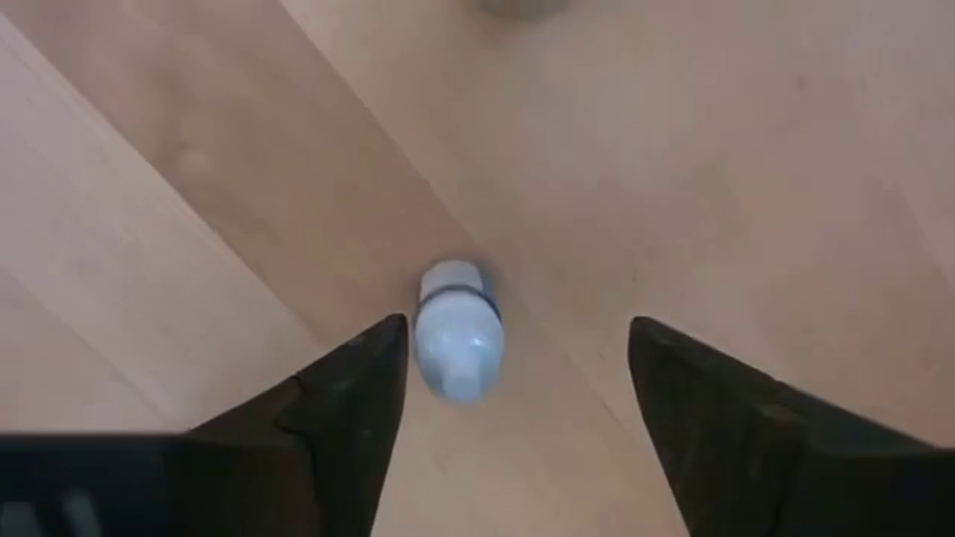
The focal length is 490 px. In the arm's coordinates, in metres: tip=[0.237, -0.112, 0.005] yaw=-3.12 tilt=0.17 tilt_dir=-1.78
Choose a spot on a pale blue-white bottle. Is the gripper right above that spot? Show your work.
Pale blue-white bottle: pixel (454, 331)
Going straight down, the gripper lands at: (513, 323)
Gap right in the picture ≈ -0.015 m
Gap up in the picture ≈ 0.010 m
Picture right, in the arm's axes = (cos(yaw), sin(yaw)) = (cos(-3.12), sin(-3.12)) = (-1.000, -0.022)
Picture up, in the arm's axes = (-sin(yaw), cos(yaw)) = (0.022, -1.000)
Move = gap right × picture right + gap up × picture up = -0.015 × (-1.000, -0.022) + 0.010 × (0.022, -1.000) = (0.015, -0.010) m
Target = tip + move = (0.237, -0.112) + (0.015, -0.010) = (0.252, -0.122) m
Length of the move = √(0.015² + (-0.010)²) = 0.018 m
Lined up (within 0.02 m)? 0.018 < 0.02, so yes
